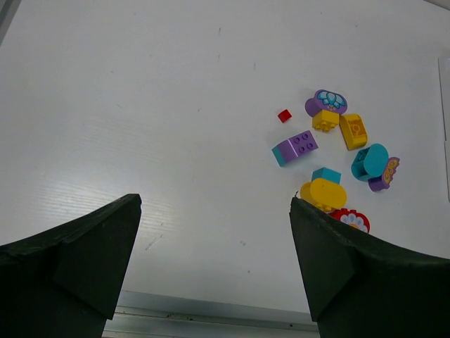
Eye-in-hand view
If the gripper's shell got scuffed by the yellow block at (352, 127), which side, left or right in the camera's view, would the scuff most likely be on? -> right
If the photo were flipped upside down, which of the purple block at (325, 100) or the teal block at (324, 172) would end up nearer the bottom edge? -> the purple block
